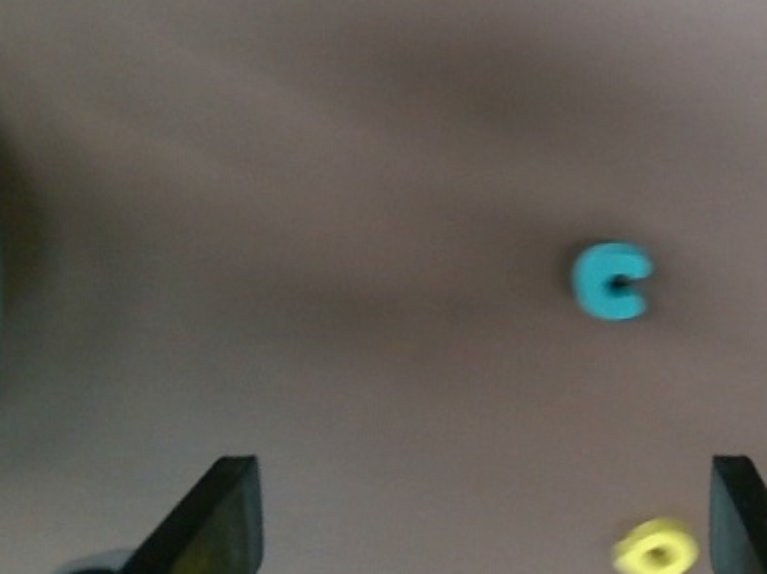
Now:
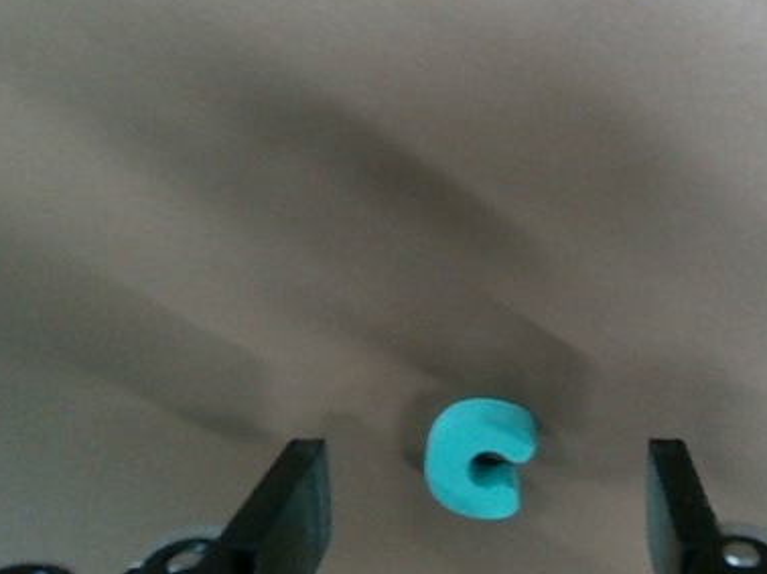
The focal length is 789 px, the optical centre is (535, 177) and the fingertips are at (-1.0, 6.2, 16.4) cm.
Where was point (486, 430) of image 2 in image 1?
[613, 262]
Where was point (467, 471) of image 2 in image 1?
[605, 289]
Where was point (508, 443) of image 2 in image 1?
[631, 268]
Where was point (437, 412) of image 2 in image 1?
[577, 253]
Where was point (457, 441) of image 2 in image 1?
[594, 271]
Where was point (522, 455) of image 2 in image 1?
[642, 274]
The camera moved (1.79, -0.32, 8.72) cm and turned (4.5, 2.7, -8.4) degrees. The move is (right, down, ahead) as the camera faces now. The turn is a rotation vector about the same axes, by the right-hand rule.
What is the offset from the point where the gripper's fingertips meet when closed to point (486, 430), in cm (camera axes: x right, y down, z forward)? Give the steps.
In image 1: (613, 262)
Lens distortion: small
Corrected for the turn = (613, 262) rotated by (-4.5, -2.7, 8.4) degrees = (559, 333)
Parallax in y = 333 - 430 = -97 px
Pixels from centre = 333 - 177 = 156 px
Depth = (focal length × move down - pixels from centre × move ahead) / parallax = (789 × (-0.32) - 156 × 8.72) / (-97) = (-252.48 - 1360.32) / (-97) = -1612.8 / (-97) = 16.6 cm
Right of the camera = (x - centre x) × depth / focal length = (486 - 535) × 16.6 / 789 = -1.0 cm
Down from the camera = (y - centre y) × depth / focal length = (430 - 177) × 16.6 / 789 = 5.3 cm
Offset = (right, down, depth) - fingertips = (-1.0, 5.3, 16.6) - (-1.0, 6.2, 16.4) = (0.0, -0.9, 0.2) cm
Is that point where the fingertips would close? yes
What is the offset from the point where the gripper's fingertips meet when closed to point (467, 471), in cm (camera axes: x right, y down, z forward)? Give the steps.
In image 1: (605, 289)
Lens distortion: small
Corrected for the turn = (605, 289) rotated by (-4.5, -2.7, 8.4) degrees = (547, 359)
Parallax in y = 359 - 471 = -112 px
Pixels from centre = 359 - 177 = 182 px
Depth = (focal length × move down - pixels from centre × move ahead) / parallax = (789 × (-0.32) - 182 × 8.72) / (-112) = (-252.48 - 1587.04) / (-112) = -1839.52 / (-112) = 16.4 cm
Right of the camera = (x - centre x) × depth / focal length = (467 - 535) × 16.4 / 789 = -1.4 cm
Down from the camera = (y - centre y) × depth / focal length = (471 - 177) × 16.4 / 789 = 6.1 cm
Offset = (right, down, depth) - fingertips = (-1.4, 6.1, 16.4) - (-1.0, 6.2, 16.4) = (-0.4, -0.1, 0.0) cm
Is that point where the fingertips would close? yes
